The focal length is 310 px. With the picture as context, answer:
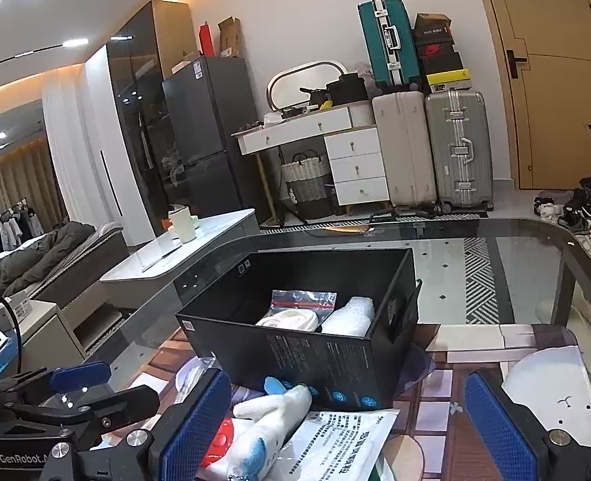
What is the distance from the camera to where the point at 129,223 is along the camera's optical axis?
10.515 feet

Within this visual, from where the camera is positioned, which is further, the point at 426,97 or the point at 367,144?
the point at 367,144

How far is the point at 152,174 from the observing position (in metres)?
2.759

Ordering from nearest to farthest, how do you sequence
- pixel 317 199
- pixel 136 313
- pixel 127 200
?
pixel 136 313, pixel 317 199, pixel 127 200

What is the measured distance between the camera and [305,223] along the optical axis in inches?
86.40

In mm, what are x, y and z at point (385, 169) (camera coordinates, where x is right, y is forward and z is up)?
(528, 1814, 442)

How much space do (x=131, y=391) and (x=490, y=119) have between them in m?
2.343

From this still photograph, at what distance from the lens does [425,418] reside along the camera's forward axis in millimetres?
168

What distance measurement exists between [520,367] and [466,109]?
1663 millimetres

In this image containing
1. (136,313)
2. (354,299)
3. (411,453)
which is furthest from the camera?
(136,313)

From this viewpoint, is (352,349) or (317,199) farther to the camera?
(317,199)

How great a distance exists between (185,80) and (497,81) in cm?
223.9

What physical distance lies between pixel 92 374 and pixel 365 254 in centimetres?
26.0

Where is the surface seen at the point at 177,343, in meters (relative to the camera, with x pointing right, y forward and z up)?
(-0.148, 0.346, -0.118)

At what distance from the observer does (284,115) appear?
2049mm

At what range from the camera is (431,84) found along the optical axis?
60.88 inches

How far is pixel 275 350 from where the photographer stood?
0.199 m

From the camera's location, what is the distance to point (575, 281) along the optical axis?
1.033 ft

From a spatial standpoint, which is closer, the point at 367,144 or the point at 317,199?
the point at 367,144

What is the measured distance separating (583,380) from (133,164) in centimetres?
338.4

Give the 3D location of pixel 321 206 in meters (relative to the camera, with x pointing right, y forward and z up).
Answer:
(0.179, 2.175, 0.237)

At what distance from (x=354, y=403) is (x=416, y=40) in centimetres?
199.9

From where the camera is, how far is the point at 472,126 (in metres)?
1.434
